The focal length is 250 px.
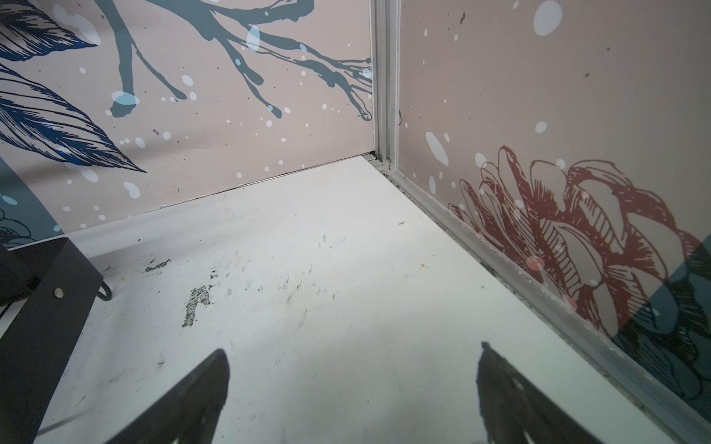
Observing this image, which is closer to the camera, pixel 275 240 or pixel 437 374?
pixel 437 374

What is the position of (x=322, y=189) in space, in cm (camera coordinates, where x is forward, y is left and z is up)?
(40.6, 5.1, 4.3)

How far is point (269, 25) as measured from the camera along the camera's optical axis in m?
0.38

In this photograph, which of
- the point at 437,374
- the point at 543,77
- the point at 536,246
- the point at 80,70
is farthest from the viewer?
the point at 80,70

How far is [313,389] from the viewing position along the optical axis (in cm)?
18.6

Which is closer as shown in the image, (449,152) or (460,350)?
(460,350)

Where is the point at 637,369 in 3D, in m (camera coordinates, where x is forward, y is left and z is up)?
(0.219, -0.248, -0.125)

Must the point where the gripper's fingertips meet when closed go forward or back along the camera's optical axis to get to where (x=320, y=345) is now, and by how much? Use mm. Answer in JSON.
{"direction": "forward", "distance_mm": 117}

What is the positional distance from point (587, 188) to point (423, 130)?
24.1cm

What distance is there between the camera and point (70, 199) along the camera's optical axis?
387mm

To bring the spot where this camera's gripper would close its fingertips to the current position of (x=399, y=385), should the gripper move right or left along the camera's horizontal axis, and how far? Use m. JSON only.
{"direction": "right", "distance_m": 0.035}

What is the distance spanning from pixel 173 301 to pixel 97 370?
69 mm

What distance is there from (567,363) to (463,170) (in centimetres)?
23.7

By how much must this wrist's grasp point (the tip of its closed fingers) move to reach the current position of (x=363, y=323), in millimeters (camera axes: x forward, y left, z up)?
(129, -9, -38)

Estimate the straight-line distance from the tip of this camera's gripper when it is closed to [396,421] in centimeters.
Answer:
11.0

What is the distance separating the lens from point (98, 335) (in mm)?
234

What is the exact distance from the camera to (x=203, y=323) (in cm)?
23.5

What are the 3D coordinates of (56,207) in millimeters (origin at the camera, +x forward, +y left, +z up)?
(384, 457, 15)

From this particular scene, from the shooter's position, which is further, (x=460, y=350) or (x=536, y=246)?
(x=536, y=246)

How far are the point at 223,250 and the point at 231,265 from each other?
0.106 feet

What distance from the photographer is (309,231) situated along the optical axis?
32.9 cm

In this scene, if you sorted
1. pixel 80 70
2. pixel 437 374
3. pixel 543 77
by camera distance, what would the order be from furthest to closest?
pixel 80 70 > pixel 543 77 > pixel 437 374

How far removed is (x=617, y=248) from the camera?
0.21 m

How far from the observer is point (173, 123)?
0.40 meters

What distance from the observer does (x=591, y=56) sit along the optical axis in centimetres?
19.1

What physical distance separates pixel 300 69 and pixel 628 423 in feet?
1.69

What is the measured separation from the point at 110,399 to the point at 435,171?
0.44 metres
